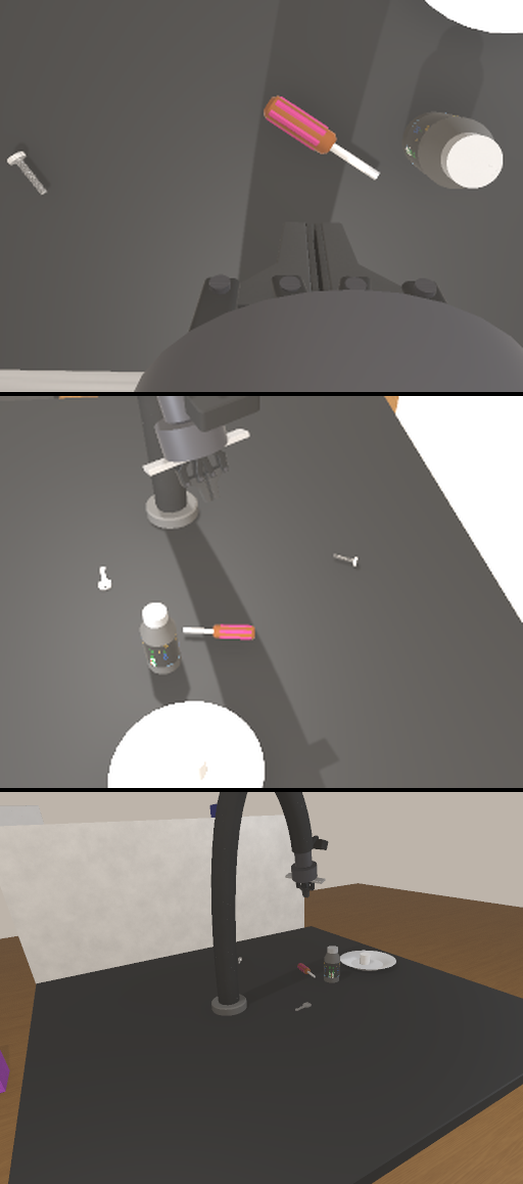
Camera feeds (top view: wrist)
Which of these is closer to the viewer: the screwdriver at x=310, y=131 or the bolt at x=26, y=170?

The screwdriver.

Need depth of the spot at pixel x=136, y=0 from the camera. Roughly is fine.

342 millimeters.

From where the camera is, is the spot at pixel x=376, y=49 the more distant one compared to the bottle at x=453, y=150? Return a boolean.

True

